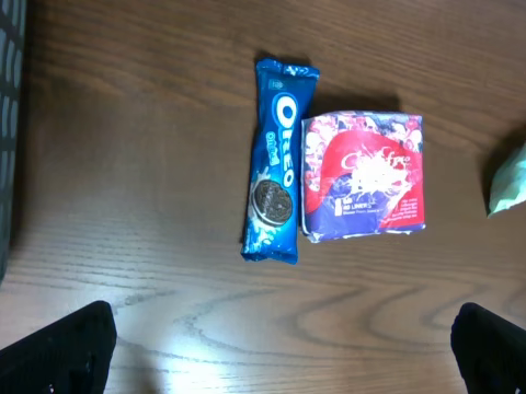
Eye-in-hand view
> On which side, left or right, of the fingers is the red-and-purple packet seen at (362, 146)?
right
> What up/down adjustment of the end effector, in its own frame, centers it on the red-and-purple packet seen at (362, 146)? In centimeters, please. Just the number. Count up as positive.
-3.2
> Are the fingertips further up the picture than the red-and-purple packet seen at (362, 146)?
no
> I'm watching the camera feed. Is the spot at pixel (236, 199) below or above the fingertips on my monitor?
above
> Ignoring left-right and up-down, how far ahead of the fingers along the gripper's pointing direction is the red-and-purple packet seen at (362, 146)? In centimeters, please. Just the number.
25.4
